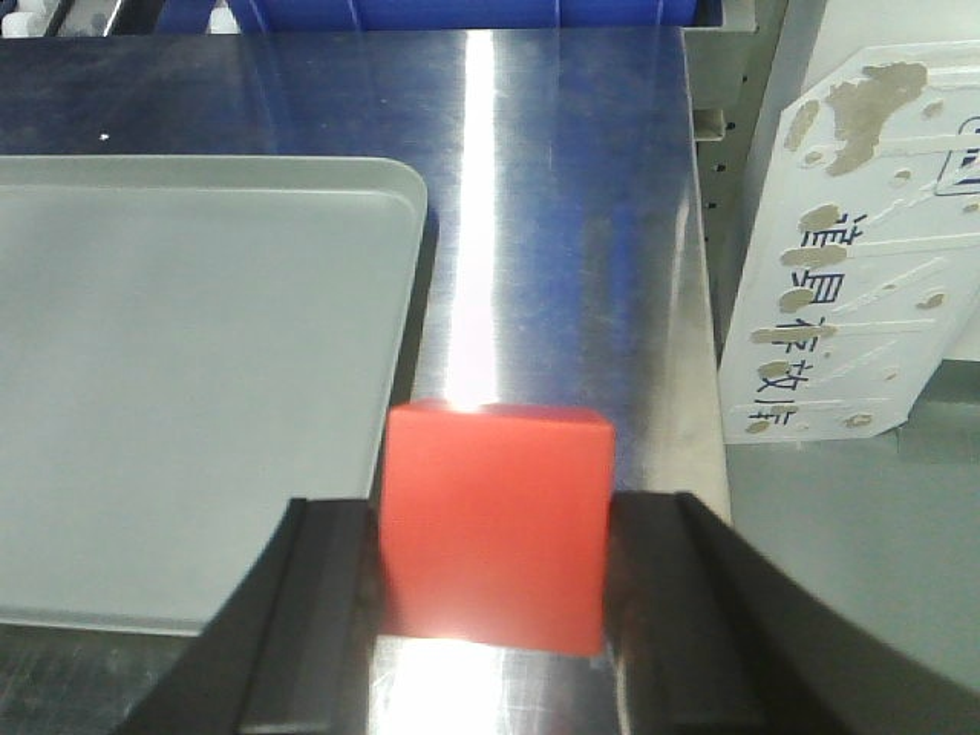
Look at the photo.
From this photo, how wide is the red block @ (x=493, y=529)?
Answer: Probably around 3.1 centimeters.
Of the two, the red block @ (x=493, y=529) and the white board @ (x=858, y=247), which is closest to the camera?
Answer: Pretty sure it's the red block.
